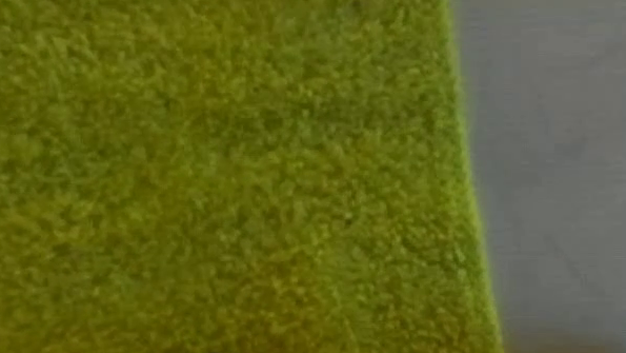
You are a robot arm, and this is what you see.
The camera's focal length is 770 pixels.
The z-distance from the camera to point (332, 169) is 15.6cm.
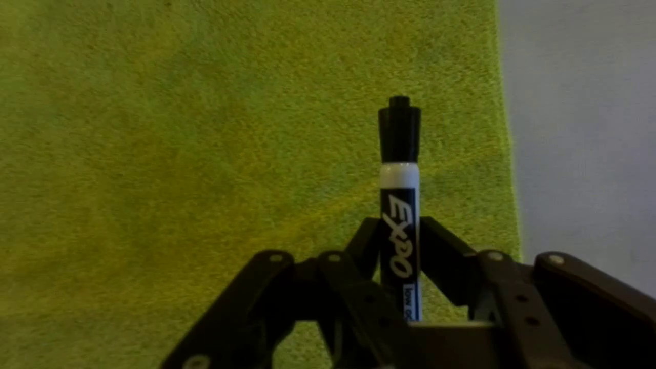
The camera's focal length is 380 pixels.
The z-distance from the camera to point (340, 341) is 9.9cm.
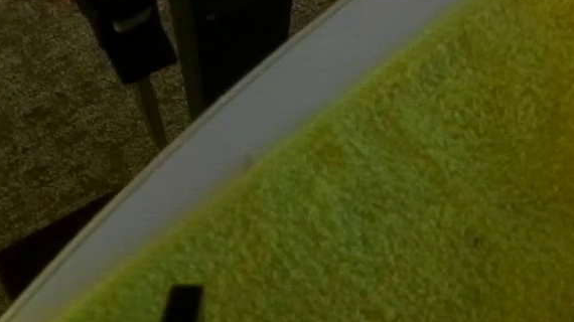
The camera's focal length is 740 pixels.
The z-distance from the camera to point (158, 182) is 19.4cm.
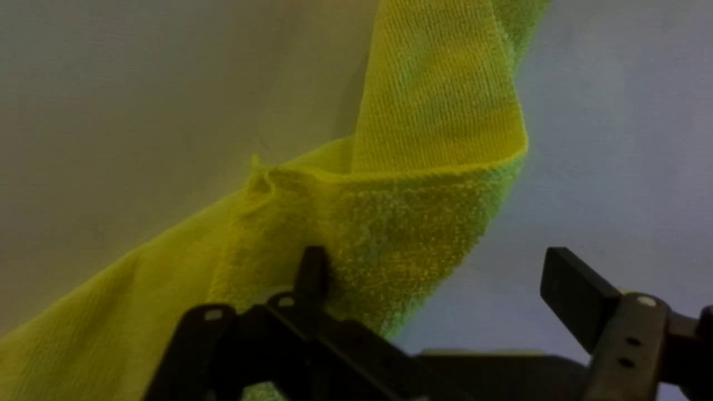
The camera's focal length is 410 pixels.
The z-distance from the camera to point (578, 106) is 20.6cm.
